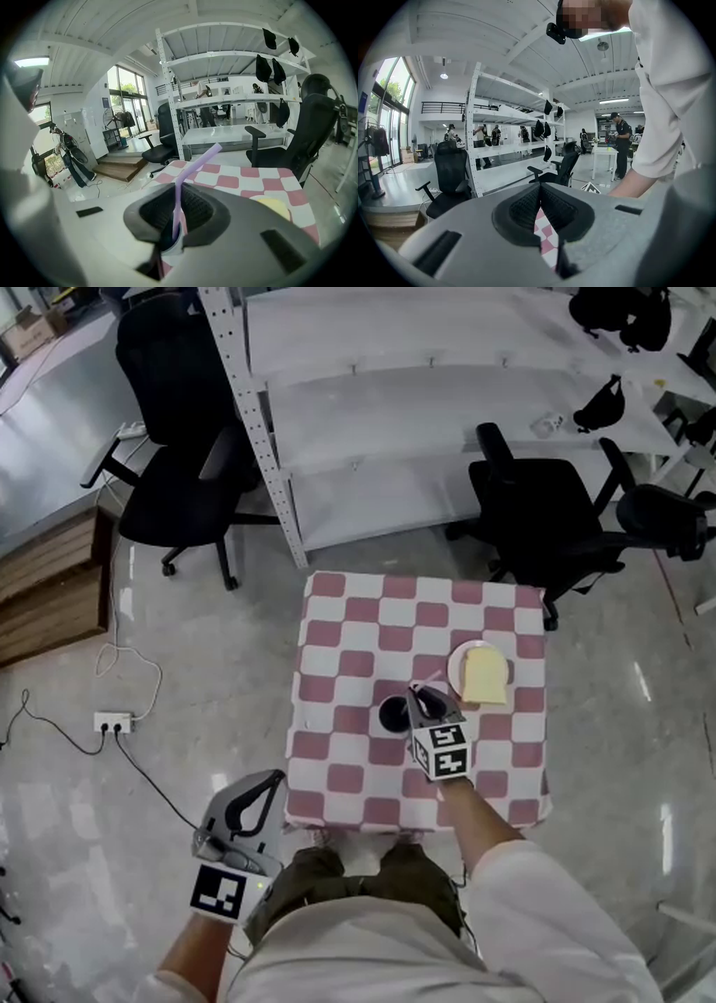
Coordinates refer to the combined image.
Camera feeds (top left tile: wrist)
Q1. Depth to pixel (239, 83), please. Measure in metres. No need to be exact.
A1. 3.70 metres

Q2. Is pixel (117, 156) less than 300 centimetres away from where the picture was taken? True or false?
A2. True

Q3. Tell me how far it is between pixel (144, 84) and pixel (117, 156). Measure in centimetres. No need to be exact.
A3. 554 centimetres

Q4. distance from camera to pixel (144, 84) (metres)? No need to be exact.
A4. 5.13 metres

